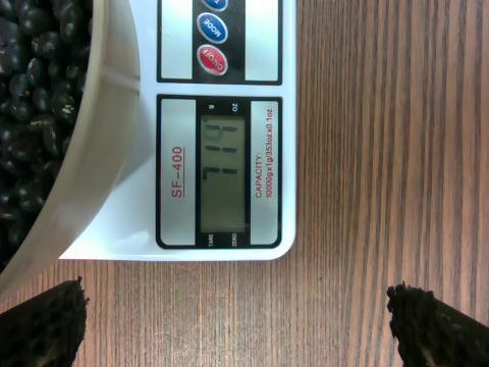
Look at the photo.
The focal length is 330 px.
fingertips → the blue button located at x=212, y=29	4.6 inches
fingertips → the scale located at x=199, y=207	2.4 inches
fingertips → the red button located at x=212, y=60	4.1 inches
